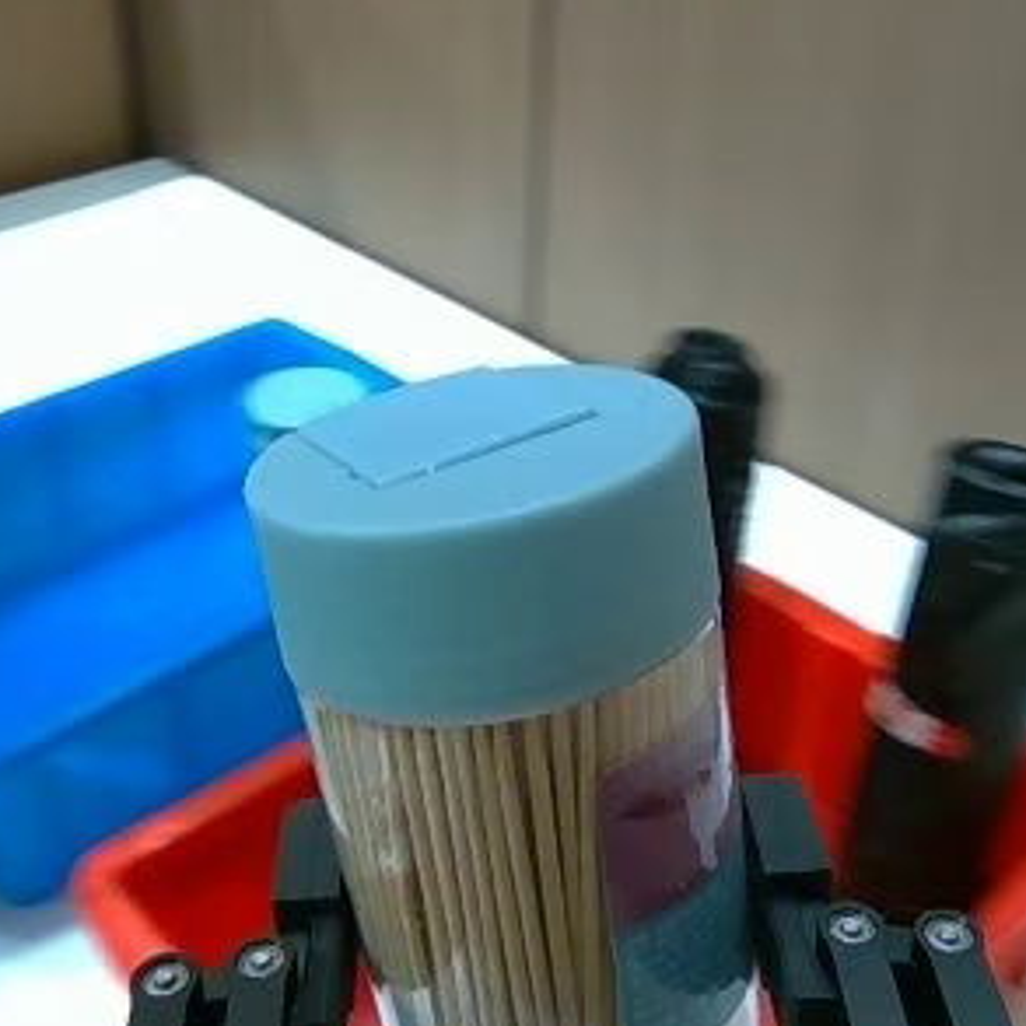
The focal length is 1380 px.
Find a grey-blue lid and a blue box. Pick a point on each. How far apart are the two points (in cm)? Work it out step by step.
Grey-blue lid: at (488, 548), depth ≈ 11.8 cm
Blue box: at (26, 590), depth ≈ 55.2 cm
Difference in the image plane ≈ 20.3 cm
Depth difference = 55.2 − 11.8 = 43.4 cm
Straight-line distance = √(difference in the image plane² + depth difference²) = √(20.3² + 43.4²) = 47.9 cm
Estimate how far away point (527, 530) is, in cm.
11.8
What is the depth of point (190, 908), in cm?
37.4
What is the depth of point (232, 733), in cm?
45.7
